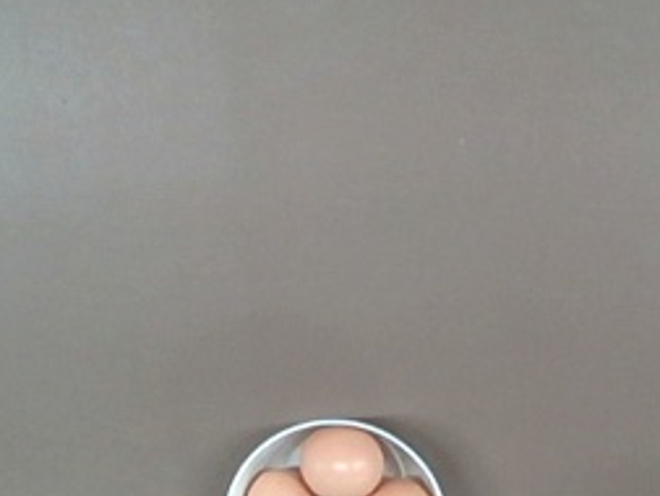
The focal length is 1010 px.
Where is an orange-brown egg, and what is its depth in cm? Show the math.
Location: (343, 460)
Edge pixels: (301, 463), (382, 463)
Apparent size = 382 - 301 = 81 px
Physical size: about 4.3 cm
Depth = focal length * physical size / apparent size = 1010 * 4.3 / 81 = 53.6 cm
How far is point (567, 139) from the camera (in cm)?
54.7
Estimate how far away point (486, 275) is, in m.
0.56
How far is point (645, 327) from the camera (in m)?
0.56
